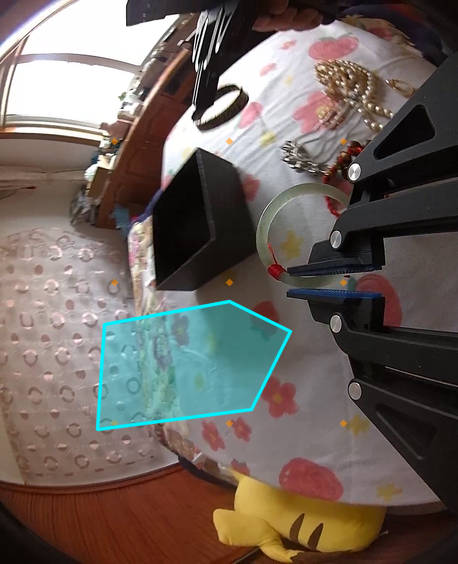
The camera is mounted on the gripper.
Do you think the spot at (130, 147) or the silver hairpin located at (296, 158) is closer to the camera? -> The silver hairpin located at (296, 158) sits closer.
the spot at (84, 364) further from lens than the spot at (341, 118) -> yes
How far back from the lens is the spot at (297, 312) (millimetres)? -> Its depth is about 180mm.
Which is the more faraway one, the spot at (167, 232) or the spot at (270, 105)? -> I think the spot at (167, 232).
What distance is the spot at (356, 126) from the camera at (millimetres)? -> 134mm, roughly.
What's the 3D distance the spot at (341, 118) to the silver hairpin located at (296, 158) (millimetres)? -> Close to 66mm.
